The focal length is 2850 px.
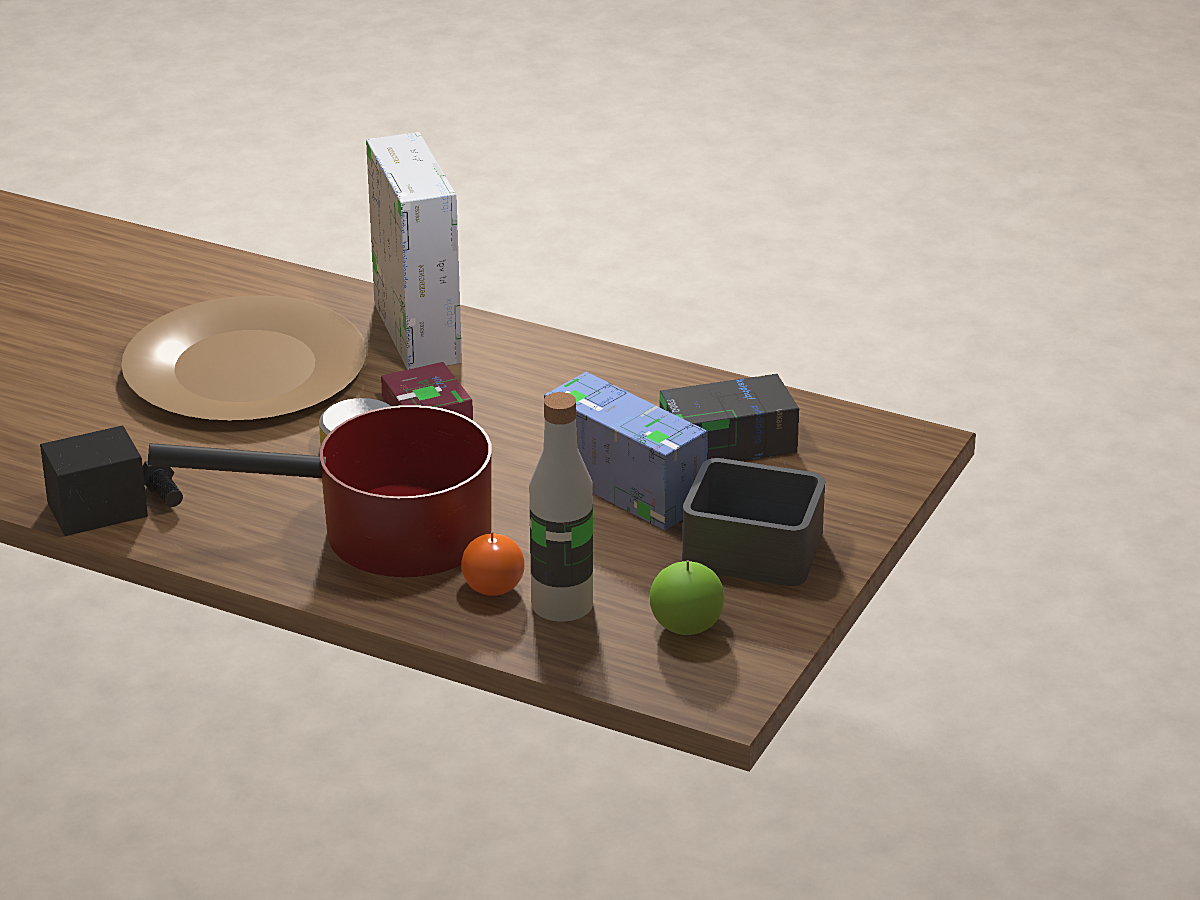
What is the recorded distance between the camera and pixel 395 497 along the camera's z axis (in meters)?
2.750

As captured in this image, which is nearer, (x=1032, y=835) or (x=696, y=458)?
(x=696, y=458)

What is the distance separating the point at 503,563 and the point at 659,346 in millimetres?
1758

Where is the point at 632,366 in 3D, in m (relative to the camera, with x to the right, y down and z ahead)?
(0.036, -0.092, 3.139)

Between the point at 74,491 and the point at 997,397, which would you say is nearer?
the point at 74,491

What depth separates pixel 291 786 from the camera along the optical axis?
356.4 cm

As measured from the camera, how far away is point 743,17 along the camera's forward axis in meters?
5.518

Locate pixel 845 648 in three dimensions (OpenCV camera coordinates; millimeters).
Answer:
(327, 265, 3804)

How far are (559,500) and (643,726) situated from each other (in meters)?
0.225

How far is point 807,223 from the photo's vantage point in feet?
15.783

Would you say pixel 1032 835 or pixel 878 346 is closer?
pixel 1032 835

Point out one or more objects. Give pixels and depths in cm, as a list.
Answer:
- plate [243,357]: 314.9 cm
- bin [754,521]: 276.6 cm

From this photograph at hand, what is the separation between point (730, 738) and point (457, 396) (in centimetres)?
61.1

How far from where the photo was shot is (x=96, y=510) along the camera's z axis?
2.862 metres

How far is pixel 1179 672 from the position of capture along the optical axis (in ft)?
12.331

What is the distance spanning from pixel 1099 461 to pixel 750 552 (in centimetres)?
152.8

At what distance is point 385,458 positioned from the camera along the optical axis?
291.5cm

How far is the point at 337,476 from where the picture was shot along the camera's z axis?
287.7 cm
